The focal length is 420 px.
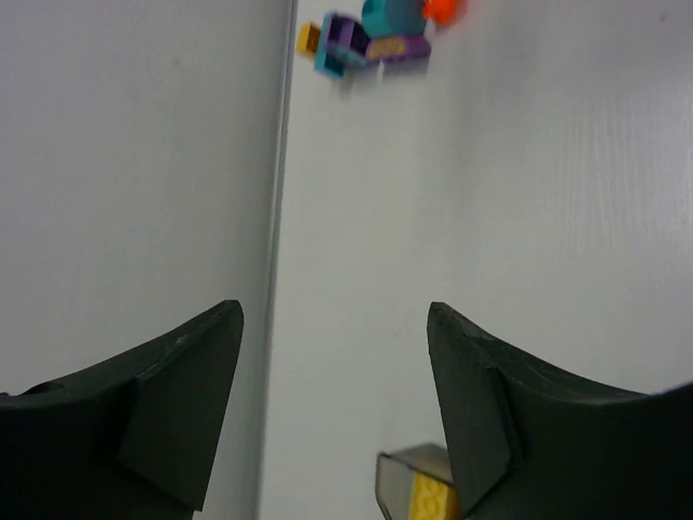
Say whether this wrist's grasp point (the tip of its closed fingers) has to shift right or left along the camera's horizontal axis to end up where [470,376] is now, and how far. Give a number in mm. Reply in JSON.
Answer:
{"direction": "right", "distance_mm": 34}

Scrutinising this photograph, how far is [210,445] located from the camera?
4.72 inches

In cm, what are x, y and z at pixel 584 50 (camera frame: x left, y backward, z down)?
(-17.2, -30.7, -15.8)

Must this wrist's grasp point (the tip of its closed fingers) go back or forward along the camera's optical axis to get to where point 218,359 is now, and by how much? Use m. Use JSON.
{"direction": "back", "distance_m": 0.023}

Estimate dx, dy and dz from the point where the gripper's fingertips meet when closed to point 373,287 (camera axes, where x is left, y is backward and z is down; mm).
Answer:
(-30, -294, 7)

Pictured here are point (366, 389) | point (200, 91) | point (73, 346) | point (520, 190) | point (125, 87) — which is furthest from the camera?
point (200, 91)

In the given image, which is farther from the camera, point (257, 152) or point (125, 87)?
point (257, 152)

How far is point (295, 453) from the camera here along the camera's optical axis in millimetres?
515

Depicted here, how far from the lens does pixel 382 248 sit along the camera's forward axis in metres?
0.44

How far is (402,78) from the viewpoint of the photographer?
0.44 m

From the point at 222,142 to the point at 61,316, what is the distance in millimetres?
304

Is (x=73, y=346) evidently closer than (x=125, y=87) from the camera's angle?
Yes

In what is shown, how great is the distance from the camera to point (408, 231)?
0.41 meters

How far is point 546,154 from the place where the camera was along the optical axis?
0.32 meters

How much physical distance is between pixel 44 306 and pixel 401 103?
0.45 m

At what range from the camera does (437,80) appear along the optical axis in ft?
1.33

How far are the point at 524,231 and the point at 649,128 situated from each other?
0.10 m

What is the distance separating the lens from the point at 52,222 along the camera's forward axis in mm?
469

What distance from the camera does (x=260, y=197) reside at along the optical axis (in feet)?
2.10

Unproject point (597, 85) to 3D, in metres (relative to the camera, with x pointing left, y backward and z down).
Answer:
(-0.177, -0.299, -0.129)

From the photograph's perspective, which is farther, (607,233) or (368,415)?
(368,415)

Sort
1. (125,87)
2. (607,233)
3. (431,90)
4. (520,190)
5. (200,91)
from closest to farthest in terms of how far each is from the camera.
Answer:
(607,233) < (520,190) < (431,90) < (125,87) < (200,91)

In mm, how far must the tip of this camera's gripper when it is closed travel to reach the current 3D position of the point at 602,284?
223

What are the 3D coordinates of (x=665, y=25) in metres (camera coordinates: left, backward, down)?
(-0.205, -0.272, -0.156)

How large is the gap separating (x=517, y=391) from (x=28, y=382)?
54.6 centimetres

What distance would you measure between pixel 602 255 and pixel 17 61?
23.37 inches

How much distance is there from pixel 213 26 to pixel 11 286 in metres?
0.42
